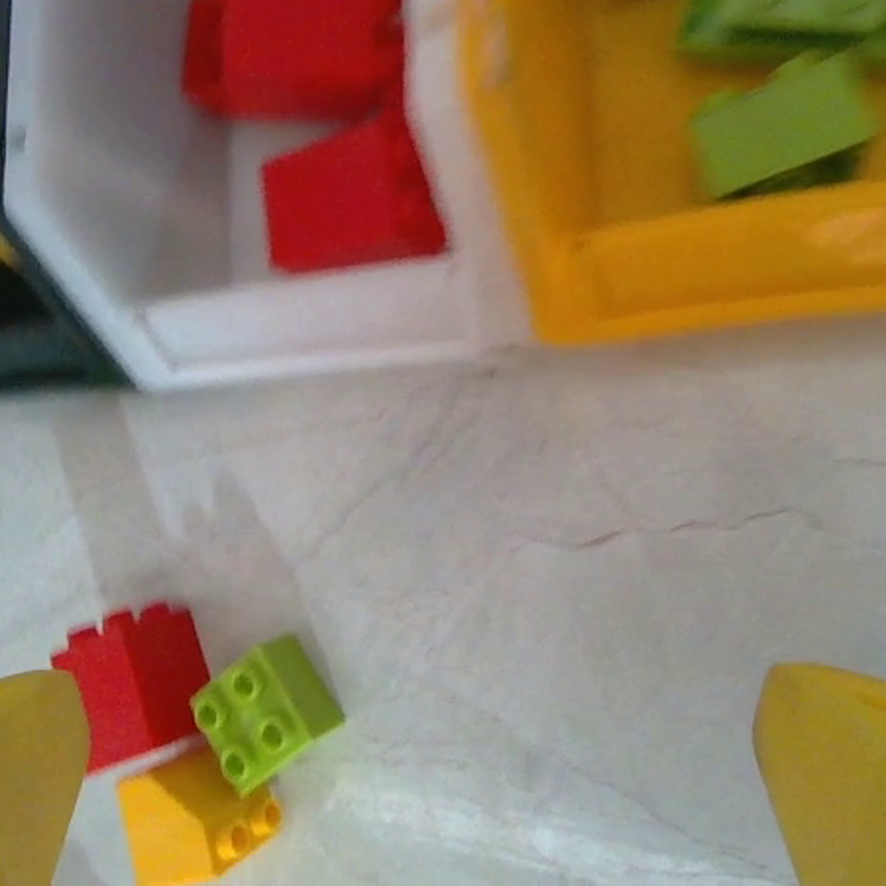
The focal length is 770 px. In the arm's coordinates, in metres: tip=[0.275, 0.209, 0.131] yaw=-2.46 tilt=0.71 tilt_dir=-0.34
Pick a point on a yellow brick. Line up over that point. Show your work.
Yellow brick: pixel (189, 828)
Where the gripper would land: (602, 604)
Error right in the image: about -0.110 m
Error up in the image: about -0.061 m
Image right, in the arm's axes = (cos(yaw), sin(yaw)) = (cos(-2.46), sin(-2.46)) = (-0.777, -0.630)
Image up, in the arm's axes = (-sin(yaw), cos(yaw)) = (0.630, -0.777)
Move = error right * image right + error up * image up = -0.110 * (-0.777, -0.630) + (-0.061) * (0.630, -0.777) = (0.047, 0.117) m
Goal = tip + move = (0.275, 0.209) + (0.047, 0.117) = (0.322, 0.326) m
Length of the move = sqrt(0.047^2 + 0.117^2) = 0.126 m
Lined up before the move (within 0.02 m)? 0.126 >= 0.02, so no
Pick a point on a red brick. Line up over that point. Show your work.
Red brick: pixel (130, 680)
Where the gripper would land: (602, 604)
Error right in the image: about -0.132 m
Error up in the image: about -0.023 m
Image right, in the arm's axes = (cos(yaw), sin(yaw)) = (cos(-2.46), sin(-2.46)) = (-0.777, -0.630)
Image up, in the arm's axes = (-sin(yaw), cos(yaw)) = (0.630, -0.777)
Move = error right * image right + error up * image up = -0.132 * (-0.777, -0.630) + (-0.023) * (0.630, -0.777) = (0.088, 0.101) m
Goal = tip + move = (0.275, 0.209) + (0.088, 0.101) = (0.363, 0.310) m
Length of the move = sqrt(0.088^2 + 0.101^2) = 0.134 m
Lined up before the move (within 0.02 m)? 0.134 >= 0.02, so no
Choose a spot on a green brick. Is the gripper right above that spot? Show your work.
Green brick: pixel (266, 714)
Where the gripper would land: (602, 604)
Error right in the image: about -0.092 m
Error up in the image: about -0.031 m
Image right, in the arm's axes = (cos(yaw), sin(yaw)) = (cos(-2.46), sin(-2.46)) = (-0.777, -0.630)
Image up, in the arm's axes = (-sin(yaw), cos(yaw)) = (0.630, -0.777)
Move = error right * image right + error up * image up = -0.092 * (-0.777, -0.630) + (-0.031) * (0.630, -0.777) = (0.052, 0.082) m
Goal = tip + move = (0.275, 0.209) + (0.052, 0.082) = (0.327, 0.291) m
Length of the move = sqrt(0.052^2 + 0.082^2) = 0.097 m
Lined up (within 0.02 m)? 0.097 >= 0.02, so no
